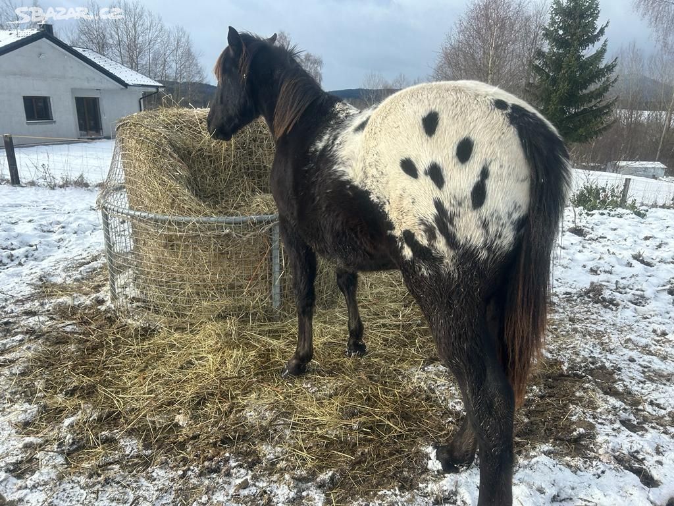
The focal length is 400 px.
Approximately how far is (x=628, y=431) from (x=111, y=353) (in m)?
3.54

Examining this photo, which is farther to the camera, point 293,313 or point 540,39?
point 540,39

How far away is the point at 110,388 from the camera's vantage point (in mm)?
2691

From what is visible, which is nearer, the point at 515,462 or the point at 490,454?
the point at 490,454

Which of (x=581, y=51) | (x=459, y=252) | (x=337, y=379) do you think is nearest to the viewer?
(x=459, y=252)

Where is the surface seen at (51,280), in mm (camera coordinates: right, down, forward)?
(-3048, 292, 4273)

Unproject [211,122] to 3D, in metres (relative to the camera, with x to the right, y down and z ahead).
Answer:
(-0.93, -0.96, 2.96)

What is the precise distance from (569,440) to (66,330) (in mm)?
3802

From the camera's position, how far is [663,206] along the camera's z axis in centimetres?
864

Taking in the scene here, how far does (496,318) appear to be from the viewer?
1806mm

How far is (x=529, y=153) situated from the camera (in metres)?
1.55

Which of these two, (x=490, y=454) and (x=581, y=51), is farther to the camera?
(x=581, y=51)

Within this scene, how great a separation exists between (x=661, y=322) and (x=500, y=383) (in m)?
2.76

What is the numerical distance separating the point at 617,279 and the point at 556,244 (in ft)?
10.1

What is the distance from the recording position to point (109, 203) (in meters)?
3.80

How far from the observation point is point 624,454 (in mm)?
2145

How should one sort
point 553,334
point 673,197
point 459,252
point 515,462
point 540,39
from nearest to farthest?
point 459,252 → point 515,462 → point 553,334 → point 673,197 → point 540,39

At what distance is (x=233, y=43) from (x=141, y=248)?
2.08 m

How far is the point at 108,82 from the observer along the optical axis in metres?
20.8

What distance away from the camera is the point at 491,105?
162 centimetres

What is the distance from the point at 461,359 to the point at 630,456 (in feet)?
4.16

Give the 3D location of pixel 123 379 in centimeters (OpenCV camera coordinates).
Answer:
(-149, 88, 279)

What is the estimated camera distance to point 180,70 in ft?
131
